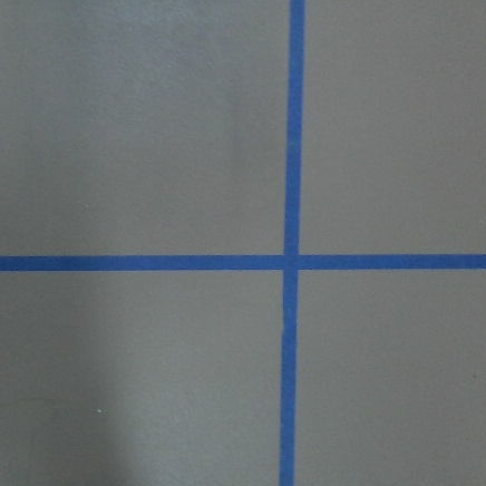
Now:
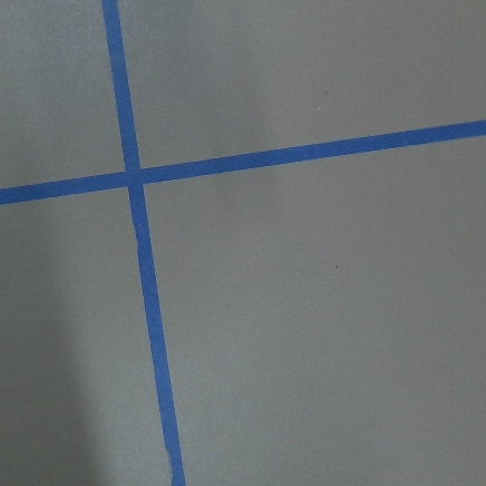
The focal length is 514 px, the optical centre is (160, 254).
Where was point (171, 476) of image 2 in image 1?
out of view
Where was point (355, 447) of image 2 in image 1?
out of view
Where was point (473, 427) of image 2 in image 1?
out of view
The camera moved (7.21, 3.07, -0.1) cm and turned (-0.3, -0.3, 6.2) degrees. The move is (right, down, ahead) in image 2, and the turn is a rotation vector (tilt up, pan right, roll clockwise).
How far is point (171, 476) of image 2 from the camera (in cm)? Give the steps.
Same point in image 1: out of view, so can't triangulate
Depth by eye ≈ 34.5 cm
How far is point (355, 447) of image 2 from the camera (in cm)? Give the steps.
Same point in image 1: out of view, so can't triangulate
Depth by eye ≈ 34.7 cm
